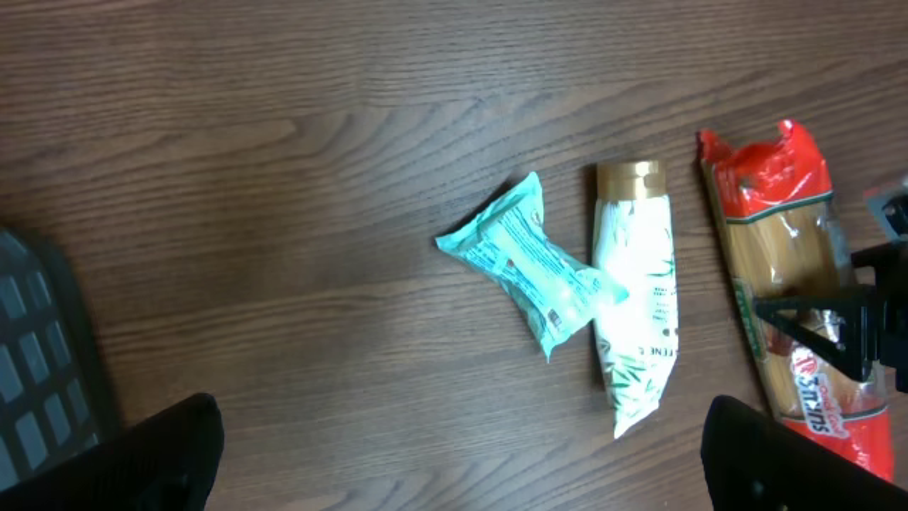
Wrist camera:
Query: Would the hand remain short of the teal packet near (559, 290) following a 44 cm forward move along its axis?
Result: no
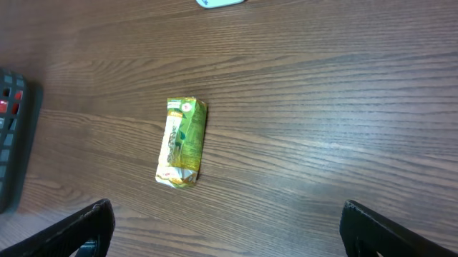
Query: Would the hand remain short of the packet following a 9.1 cm forward move along its axis?
Result: yes
